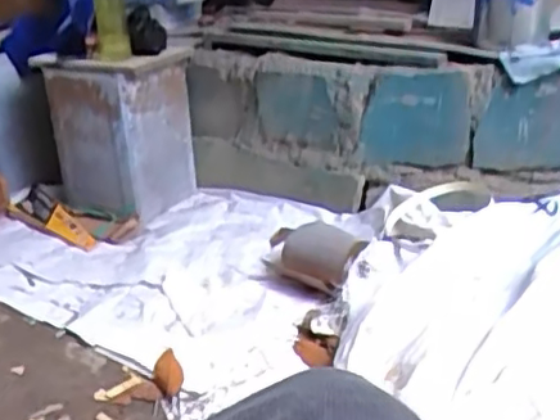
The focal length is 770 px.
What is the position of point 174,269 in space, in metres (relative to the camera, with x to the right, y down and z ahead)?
(-0.211, 0.118, 1.526)

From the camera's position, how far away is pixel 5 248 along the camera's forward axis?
5.423 feet

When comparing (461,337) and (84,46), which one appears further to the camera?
(84,46)

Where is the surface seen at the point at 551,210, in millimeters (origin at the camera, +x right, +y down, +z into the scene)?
(506, 0, 1422)

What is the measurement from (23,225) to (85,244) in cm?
19.8

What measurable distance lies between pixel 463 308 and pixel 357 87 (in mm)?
542

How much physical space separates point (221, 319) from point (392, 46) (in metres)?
0.72

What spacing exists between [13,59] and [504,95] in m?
1.16

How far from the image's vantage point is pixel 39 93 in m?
1.83

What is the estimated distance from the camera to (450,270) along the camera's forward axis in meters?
1.34

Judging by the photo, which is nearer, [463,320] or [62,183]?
[463,320]

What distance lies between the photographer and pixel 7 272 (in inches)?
61.09

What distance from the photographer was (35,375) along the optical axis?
1215 millimetres

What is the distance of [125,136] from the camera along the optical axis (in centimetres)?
164.3

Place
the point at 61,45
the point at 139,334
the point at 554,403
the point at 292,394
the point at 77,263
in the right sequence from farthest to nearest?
the point at 61,45 > the point at 77,263 > the point at 139,334 > the point at 554,403 > the point at 292,394

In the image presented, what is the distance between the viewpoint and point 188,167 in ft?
5.99

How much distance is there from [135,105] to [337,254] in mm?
576

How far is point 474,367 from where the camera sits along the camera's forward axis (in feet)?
3.77

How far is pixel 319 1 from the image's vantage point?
1.78m

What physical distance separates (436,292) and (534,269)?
6.86 inches

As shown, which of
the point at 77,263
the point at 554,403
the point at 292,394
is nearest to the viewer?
the point at 292,394

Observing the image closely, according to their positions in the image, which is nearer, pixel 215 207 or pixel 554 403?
pixel 554 403

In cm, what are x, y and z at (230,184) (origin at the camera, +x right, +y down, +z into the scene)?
(-11.8, -6.2, 184.0)
